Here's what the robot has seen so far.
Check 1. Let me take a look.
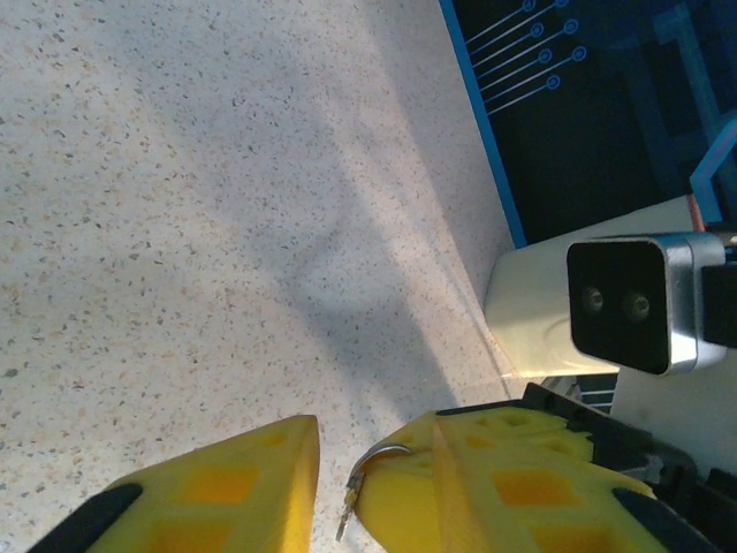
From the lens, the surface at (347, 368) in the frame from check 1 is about 314 mm away.
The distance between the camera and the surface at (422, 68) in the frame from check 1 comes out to 514 mm.
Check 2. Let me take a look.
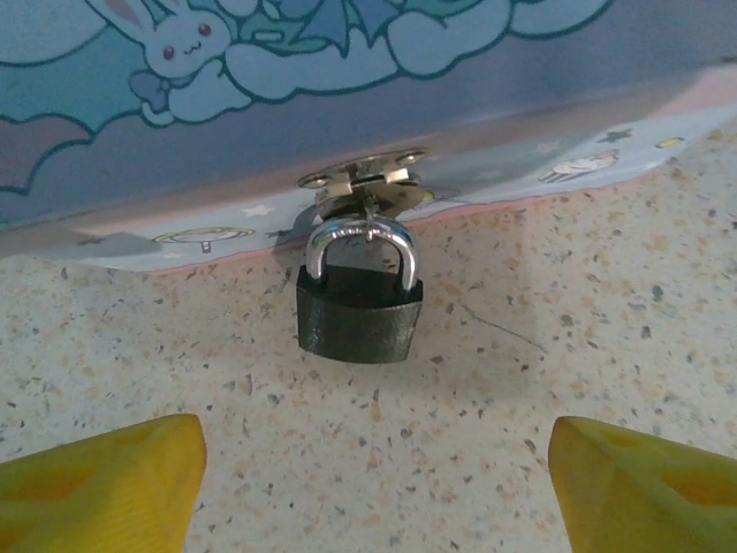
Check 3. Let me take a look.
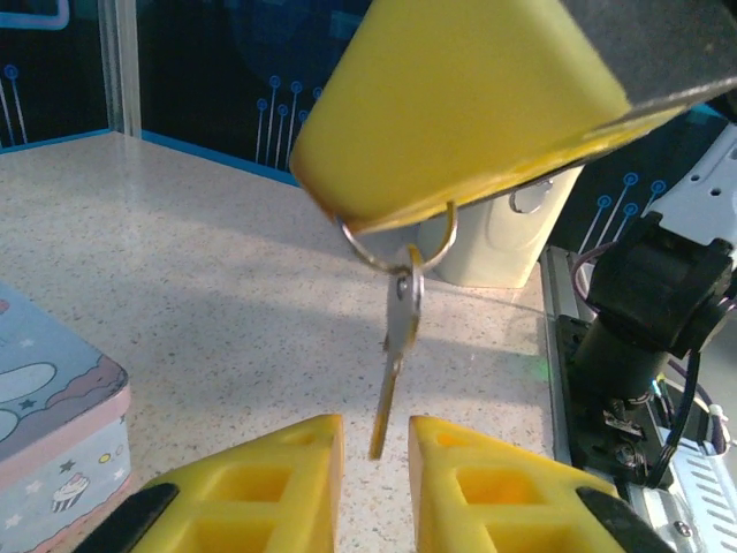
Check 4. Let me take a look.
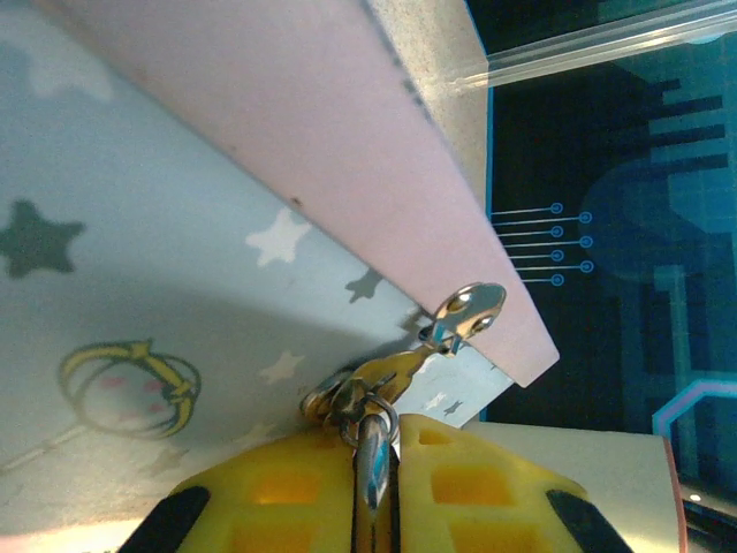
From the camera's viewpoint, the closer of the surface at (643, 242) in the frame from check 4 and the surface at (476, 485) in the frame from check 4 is the surface at (476, 485) in the frame from check 4.
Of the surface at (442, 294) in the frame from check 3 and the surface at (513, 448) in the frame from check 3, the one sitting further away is the surface at (442, 294) in the frame from check 3.
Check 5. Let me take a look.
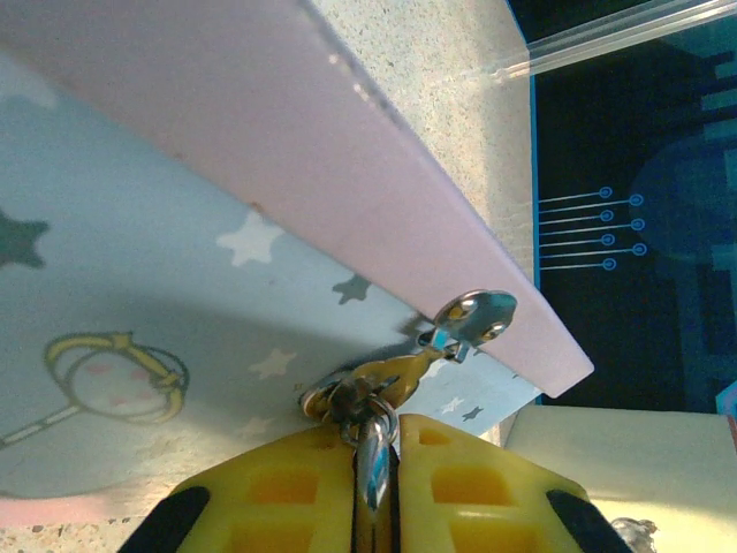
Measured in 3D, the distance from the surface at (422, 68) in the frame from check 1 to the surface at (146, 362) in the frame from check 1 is 443 mm.
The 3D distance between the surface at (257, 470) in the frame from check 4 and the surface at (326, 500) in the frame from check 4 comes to 14 mm.
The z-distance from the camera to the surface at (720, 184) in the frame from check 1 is 510 mm.
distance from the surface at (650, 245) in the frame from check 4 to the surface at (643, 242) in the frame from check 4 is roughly 10 mm
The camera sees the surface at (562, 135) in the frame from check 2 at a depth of 79 mm.
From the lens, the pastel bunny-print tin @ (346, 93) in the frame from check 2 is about 66 mm away.
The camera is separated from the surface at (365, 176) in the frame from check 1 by 382 mm.
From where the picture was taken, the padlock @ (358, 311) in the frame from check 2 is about 110 mm away.
